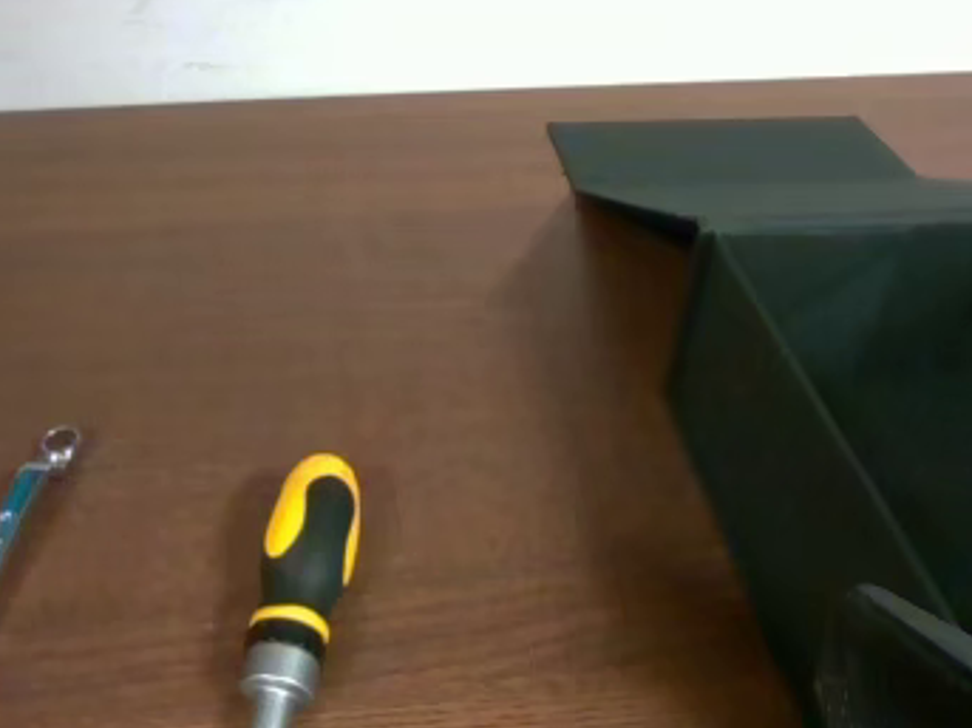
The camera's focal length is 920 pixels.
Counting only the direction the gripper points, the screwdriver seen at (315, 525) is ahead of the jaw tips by 6.4 inches.
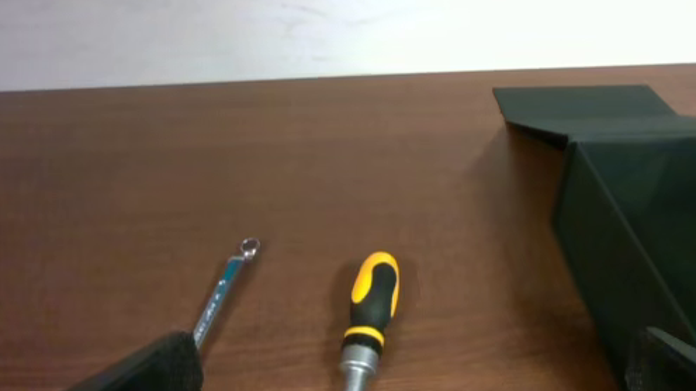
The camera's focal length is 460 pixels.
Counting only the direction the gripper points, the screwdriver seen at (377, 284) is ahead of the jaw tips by 6.6 inches.
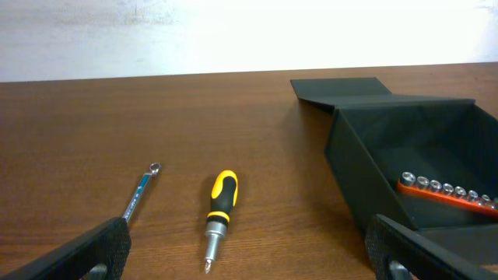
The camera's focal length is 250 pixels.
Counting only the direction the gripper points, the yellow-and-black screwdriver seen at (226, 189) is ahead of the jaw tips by 6.5 inches.
